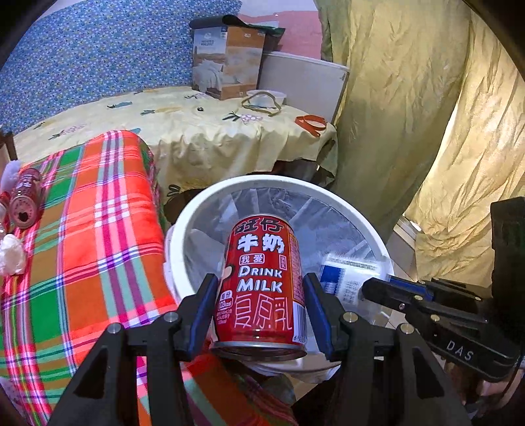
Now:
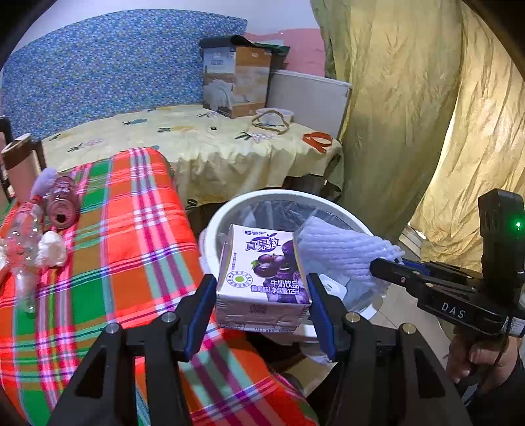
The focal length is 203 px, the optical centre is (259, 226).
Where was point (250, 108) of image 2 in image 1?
[240, 90]
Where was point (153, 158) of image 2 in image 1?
[127, 141]
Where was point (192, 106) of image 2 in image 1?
[181, 88]
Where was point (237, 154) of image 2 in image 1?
[223, 136]
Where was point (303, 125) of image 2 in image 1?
[296, 108]
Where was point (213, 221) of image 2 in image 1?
[184, 214]
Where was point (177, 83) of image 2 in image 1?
[165, 64]
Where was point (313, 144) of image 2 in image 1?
[307, 127]
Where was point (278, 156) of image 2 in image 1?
[268, 138]
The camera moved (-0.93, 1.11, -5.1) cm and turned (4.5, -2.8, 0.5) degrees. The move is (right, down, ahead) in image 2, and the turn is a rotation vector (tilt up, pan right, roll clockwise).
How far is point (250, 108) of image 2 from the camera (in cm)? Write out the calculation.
Same point in image 1: (240, 90)
Lens distortion: too large to triangulate
Depth by eye ≈ 118.1 cm
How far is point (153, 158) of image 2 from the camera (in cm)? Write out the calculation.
Same point in image 1: (127, 141)
Lens distortion: too large to triangulate
Depth by eye ≈ 37.5 cm
